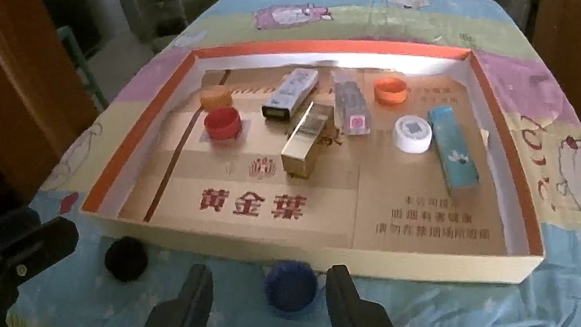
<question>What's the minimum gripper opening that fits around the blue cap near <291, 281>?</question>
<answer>I'd put it at 2.9 centimeters.</answer>
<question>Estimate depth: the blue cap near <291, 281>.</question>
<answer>Somewhere near 17.9 centimeters.</answer>
